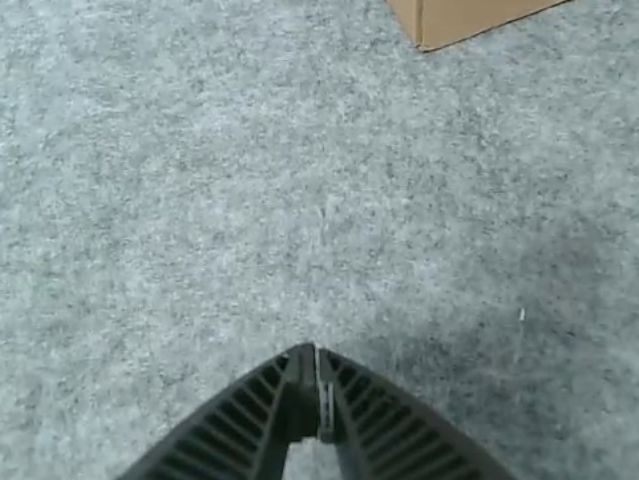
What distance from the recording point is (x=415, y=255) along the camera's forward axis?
7.59 inches

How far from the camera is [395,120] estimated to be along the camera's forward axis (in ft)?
0.721

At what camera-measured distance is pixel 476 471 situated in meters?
0.088

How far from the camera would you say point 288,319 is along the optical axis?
188 mm

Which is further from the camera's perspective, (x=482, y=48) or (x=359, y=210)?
(x=482, y=48)

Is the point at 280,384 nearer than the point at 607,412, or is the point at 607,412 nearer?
the point at 280,384

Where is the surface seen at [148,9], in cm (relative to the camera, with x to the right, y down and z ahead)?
(-7.2, -9.7, 26.2)

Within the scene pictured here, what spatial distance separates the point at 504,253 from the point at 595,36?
10.2 centimetres

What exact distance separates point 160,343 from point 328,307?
0.176 feet

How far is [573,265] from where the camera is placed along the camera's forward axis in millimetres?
185

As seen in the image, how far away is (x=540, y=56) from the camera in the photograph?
0.226 meters

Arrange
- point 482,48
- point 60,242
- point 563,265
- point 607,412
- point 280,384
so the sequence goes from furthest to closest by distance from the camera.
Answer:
point 482,48
point 60,242
point 563,265
point 607,412
point 280,384

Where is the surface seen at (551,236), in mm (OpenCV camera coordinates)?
(75, -1, 190)

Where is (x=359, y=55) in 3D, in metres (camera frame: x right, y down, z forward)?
(0.016, -0.072, 0.237)

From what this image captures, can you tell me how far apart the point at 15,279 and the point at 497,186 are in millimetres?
165

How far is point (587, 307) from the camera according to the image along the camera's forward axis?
178mm

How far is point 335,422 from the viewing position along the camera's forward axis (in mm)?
114

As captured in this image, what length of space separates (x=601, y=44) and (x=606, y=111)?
0.032 meters

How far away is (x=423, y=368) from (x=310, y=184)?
0.076 metres

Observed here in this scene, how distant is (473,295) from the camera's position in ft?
0.603

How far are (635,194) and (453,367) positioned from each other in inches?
3.36

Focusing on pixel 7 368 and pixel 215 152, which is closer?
pixel 7 368

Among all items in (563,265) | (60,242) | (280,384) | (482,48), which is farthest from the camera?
(482,48)
